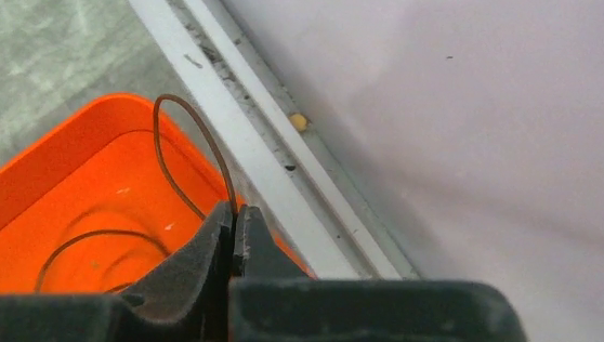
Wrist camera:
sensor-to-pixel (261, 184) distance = 26.5 cm
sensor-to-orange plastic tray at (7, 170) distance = 16.8 cm
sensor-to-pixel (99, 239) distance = 22.0 cm
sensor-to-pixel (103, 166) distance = 22.7 cm
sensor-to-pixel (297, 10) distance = 22.8 cm
